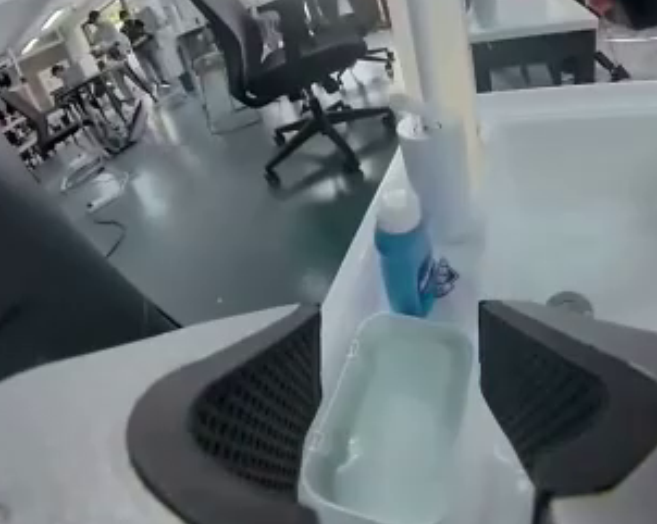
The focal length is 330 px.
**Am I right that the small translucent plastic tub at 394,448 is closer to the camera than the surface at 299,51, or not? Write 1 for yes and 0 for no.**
1

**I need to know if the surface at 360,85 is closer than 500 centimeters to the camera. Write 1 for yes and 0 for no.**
1

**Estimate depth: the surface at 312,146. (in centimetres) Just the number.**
159.5

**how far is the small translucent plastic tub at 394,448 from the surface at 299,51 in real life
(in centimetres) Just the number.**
116.3

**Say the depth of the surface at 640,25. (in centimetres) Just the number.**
7.5

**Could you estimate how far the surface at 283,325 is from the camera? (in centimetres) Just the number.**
9.3

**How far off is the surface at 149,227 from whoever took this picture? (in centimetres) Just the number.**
166.3

